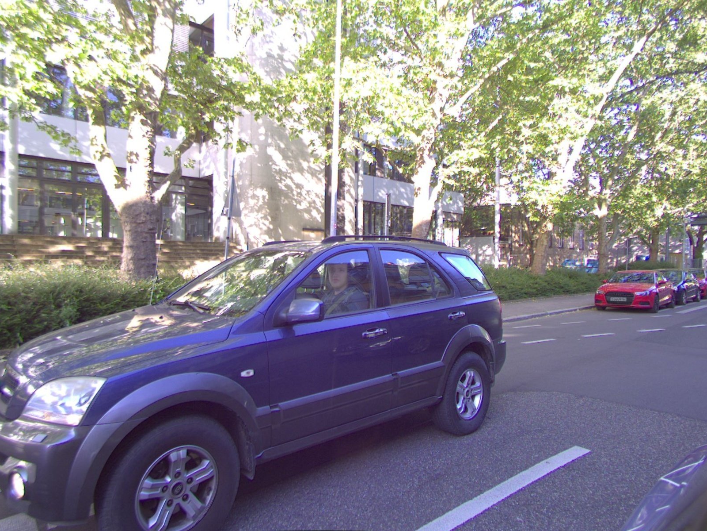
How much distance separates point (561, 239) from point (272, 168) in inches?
1976

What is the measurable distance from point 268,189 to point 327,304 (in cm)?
1604

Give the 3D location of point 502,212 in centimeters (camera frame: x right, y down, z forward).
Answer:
(1414, -491, 4311)

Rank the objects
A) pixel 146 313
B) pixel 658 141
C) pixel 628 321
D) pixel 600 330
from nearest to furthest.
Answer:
pixel 146 313 < pixel 600 330 < pixel 628 321 < pixel 658 141

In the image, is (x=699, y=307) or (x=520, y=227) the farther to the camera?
(x=520, y=227)

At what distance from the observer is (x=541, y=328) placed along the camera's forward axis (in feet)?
35.4

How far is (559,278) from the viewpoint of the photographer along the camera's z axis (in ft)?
65.6

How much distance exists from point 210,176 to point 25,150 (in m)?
7.91

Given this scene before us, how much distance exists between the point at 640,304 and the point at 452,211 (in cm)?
2258

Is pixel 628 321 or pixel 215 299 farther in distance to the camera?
pixel 628 321

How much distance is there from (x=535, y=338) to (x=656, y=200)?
2938cm

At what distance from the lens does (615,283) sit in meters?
16.1

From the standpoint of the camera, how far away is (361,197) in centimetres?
2954

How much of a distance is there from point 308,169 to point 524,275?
10611mm

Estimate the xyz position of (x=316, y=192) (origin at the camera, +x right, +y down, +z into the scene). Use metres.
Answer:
(-1.81, -3.32, 20.65)

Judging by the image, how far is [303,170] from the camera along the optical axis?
791 inches

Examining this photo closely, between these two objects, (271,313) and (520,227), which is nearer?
(271,313)

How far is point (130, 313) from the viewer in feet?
9.69

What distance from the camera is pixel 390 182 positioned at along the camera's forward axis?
31541mm

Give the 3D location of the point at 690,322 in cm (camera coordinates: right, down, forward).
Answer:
(889, 144, 1234)

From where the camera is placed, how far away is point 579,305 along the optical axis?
53.8 ft

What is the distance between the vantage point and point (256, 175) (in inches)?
739

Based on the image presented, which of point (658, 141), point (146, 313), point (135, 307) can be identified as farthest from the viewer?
point (658, 141)
